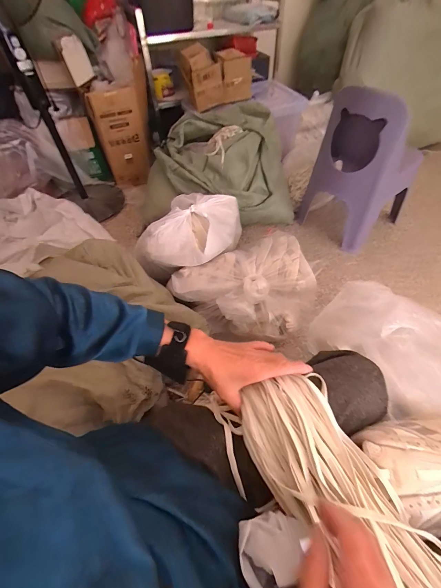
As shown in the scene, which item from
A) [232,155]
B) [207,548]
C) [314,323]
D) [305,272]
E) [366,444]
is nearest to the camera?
[207,548]

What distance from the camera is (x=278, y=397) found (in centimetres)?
37.4

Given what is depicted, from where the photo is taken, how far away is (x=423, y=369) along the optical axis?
1.766 ft

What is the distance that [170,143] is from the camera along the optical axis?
1145 mm

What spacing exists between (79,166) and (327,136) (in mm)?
1257

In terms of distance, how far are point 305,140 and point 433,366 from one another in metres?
1.45

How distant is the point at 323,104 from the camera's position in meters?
1.57

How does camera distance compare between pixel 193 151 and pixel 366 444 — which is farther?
pixel 193 151

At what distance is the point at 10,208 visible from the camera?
1446 mm

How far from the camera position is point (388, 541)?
0.28 m

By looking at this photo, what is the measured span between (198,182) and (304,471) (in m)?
1.06

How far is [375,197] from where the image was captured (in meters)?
1.04

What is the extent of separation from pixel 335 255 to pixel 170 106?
1.05 m

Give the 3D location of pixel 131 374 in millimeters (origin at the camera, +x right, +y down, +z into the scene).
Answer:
(-219, 198, 676)

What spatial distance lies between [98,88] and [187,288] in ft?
3.75

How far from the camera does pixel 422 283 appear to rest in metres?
1.09

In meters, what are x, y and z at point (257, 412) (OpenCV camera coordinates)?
(0.051, 0.163, 0.376)

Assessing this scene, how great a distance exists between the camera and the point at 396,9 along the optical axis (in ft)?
4.11

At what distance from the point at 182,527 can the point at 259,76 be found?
1.75 m

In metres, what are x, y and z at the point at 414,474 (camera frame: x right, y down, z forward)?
(0.236, 0.219, 0.333)

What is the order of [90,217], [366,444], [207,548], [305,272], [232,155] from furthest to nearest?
[90,217]
[232,155]
[305,272]
[366,444]
[207,548]

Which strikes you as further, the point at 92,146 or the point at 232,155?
the point at 92,146
